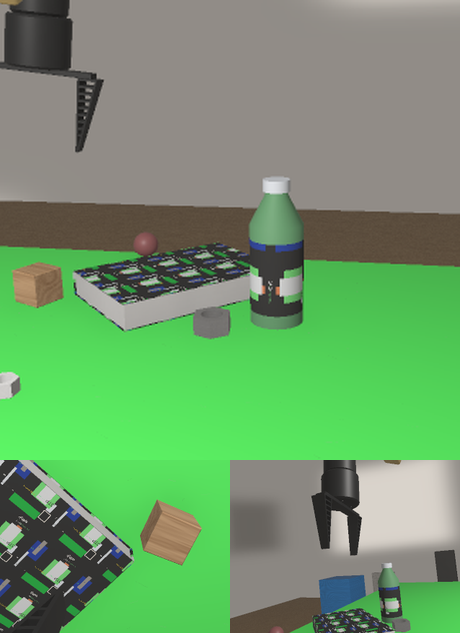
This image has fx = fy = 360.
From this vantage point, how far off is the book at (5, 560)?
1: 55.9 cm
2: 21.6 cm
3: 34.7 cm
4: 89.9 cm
3
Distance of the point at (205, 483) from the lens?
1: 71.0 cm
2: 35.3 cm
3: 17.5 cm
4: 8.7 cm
2
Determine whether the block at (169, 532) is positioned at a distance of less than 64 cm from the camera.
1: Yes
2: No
1
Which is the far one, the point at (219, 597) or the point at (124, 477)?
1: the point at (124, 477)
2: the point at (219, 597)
2
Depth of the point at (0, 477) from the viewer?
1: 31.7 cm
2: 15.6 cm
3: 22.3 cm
1
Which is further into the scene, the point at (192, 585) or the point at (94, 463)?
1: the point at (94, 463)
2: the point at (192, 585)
2
